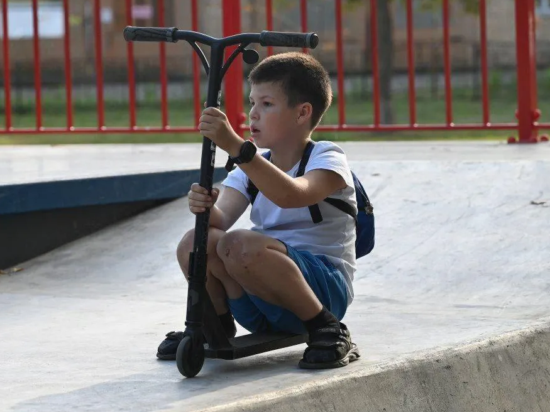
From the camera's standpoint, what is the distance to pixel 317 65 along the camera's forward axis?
6.03 metres

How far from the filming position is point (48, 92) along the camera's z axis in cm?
5621

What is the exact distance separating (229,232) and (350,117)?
1242 inches

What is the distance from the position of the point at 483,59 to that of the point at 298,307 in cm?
762

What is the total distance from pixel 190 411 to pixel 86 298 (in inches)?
146

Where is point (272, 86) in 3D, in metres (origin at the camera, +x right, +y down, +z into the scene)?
(-0.01, -0.33, 5.88)

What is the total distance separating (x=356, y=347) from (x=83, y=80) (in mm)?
51363

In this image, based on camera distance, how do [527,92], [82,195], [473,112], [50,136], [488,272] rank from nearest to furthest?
1. [488,272]
2. [82,195]
3. [527,92]
4. [50,136]
5. [473,112]

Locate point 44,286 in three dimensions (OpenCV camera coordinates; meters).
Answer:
(-0.97, 0.34, 8.99)

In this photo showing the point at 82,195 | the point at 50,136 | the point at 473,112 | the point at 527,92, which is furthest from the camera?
the point at 473,112

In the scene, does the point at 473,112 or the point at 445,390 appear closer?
the point at 445,390

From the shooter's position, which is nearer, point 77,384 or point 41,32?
point 77,384

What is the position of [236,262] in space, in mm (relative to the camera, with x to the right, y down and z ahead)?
(-103, 150, 5620)

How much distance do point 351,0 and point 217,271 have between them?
1105 inches

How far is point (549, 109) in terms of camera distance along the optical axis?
1432 inches

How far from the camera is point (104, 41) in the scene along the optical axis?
187 feet

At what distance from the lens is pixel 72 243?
10157mm

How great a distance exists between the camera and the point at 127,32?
229 inches

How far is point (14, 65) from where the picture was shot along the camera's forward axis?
5663 centimetres

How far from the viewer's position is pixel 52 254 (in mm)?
9945

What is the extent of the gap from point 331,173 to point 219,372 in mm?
618

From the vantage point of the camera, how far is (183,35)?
5.59 meters
